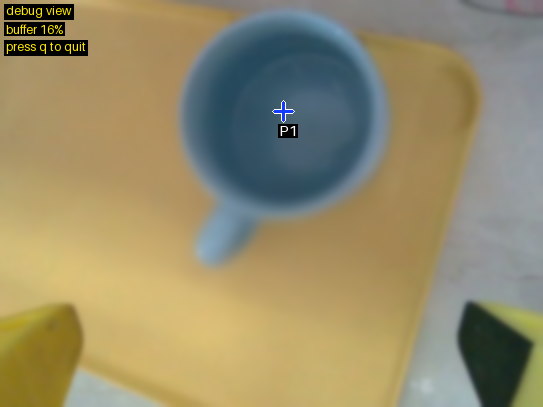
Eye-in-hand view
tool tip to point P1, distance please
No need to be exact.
7 in

